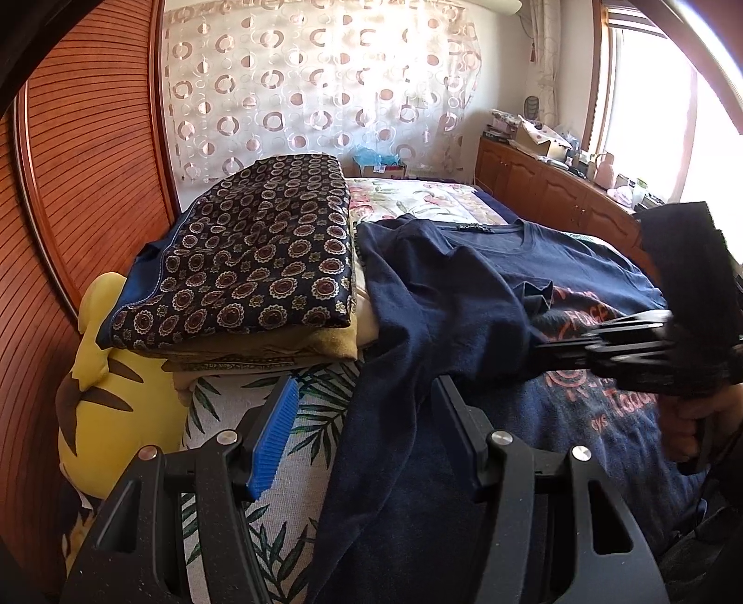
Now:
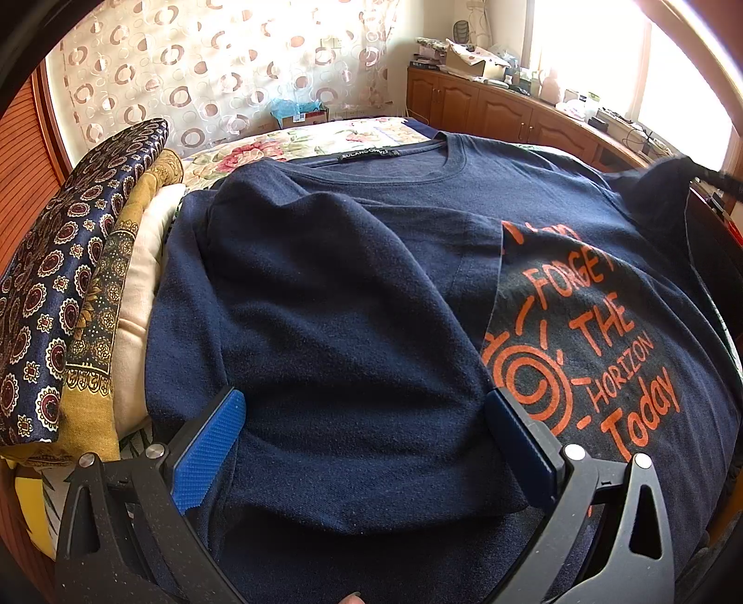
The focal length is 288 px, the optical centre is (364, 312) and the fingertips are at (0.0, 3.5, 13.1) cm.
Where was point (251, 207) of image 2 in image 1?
[425, 247]
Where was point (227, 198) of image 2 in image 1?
[411, 237]
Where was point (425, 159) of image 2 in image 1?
[509, 238]
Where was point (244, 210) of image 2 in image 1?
[421, 247]
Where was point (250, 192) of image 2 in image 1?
[428, 240]
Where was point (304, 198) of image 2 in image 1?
[452, 250]
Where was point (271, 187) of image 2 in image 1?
[434, 238]
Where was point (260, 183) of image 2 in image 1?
[428, 234]
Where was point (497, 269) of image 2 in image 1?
[548, 307]
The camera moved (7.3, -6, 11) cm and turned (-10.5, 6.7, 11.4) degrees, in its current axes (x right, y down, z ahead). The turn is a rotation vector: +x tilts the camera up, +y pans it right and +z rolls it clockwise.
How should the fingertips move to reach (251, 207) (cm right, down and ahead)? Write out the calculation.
Same point in image 1: (425, 247)
Lens distortion: too large to triangulate
Depth by eye: about 14.3 cm
Right of the camera: about -6.3 cm
Down from the camera: about -5.8 cm
Offset = (right, down, depth) - fingertips = (-6.3, -5.8, 14.3) - (0.0, 3.5, 13.1) = (-6.3, -9.3, 1.2) cm
Between the fingers? no
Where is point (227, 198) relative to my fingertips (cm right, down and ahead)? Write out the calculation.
Same point in image 1: (411, 237)
Lens distortion: too large to triangulate
Depth by eye: about 14.8 cm
Right of the camera: about -8.2 cm
Down from the camera: about -6.8 cm
Offset = (right, down, depth) - fingertips = (-8.2, -6.8, 14.8) - (0.0, 3.5, 13.1) = (-8.2, -10.3, 1.7) cm
Between the fingers? no
